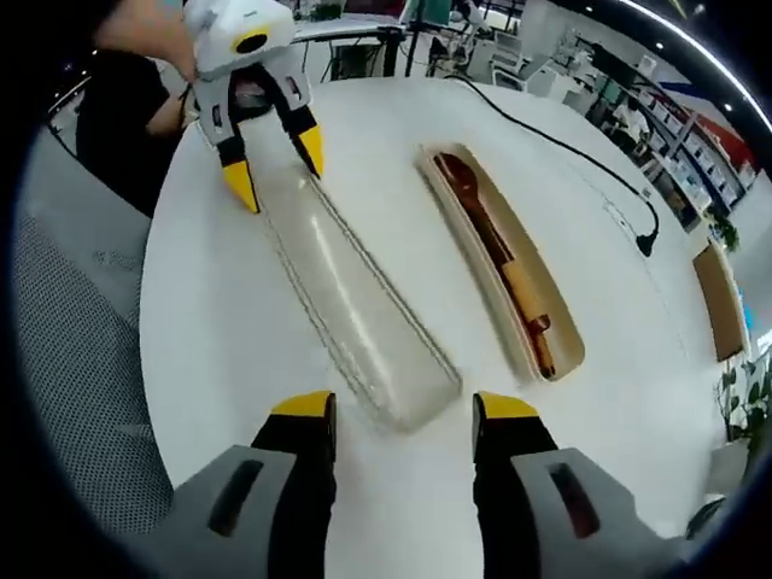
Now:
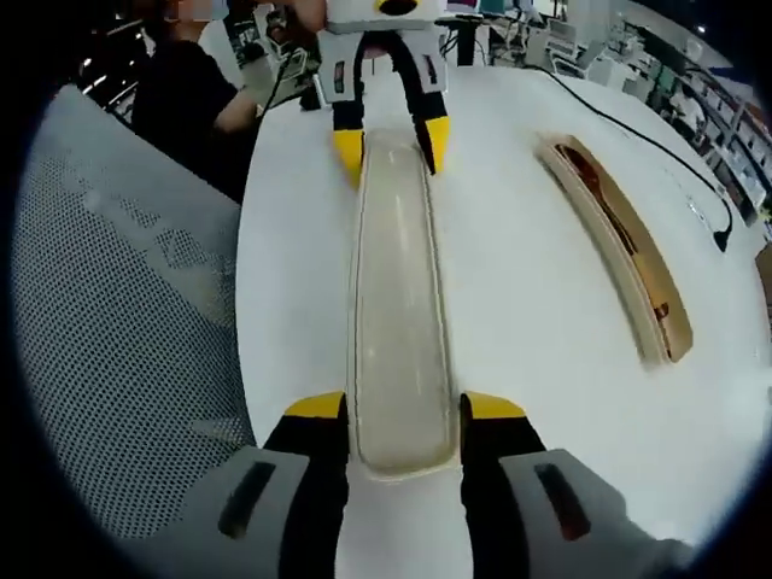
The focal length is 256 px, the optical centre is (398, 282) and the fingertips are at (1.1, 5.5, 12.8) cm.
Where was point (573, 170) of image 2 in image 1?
[445, 179]
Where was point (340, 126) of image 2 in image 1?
[227, 162]
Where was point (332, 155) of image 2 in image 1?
[224, 187]
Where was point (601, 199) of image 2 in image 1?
[476, 207]
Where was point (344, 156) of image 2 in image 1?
[235, 187]
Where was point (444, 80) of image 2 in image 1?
[309, 95]
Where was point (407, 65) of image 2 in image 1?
[273, 89]
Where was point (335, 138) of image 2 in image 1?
[225, 173]
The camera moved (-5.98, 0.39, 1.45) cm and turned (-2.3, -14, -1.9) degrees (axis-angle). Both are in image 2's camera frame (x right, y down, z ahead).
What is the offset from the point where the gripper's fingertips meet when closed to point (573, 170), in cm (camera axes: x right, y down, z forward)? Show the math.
Match in image 1: (445, 179)
Lens distortion: too large to triangulate
Depth by eye ≈ 16.3 cm
Right of the camera ≈ 14.8 cm
Down from the camera ≈ -9.4 cm
Offset = (right, down, depth) - fingertips = (14.8, -9.4, 16.3) - (1.1, 5.5, 12.8) = (13.7, -14.9, 3.5) cm
Between the fingers? no
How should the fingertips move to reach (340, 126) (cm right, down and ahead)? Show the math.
Match in image 1: (227, 162)
Lens distortion: too large to triangulate
Depth by eye ≈ 14.8 cm
Right of the camera ≈ -3.9 cm
Down from the camera ≈ -10.7 cm
Offset = (right, down, depth) - fingertips = (-3.9, -10.7, 14.8) - (1.1, 5.5, 12.8) = (-5.0, -16.2, 2.0) cm
Between the fingers? no
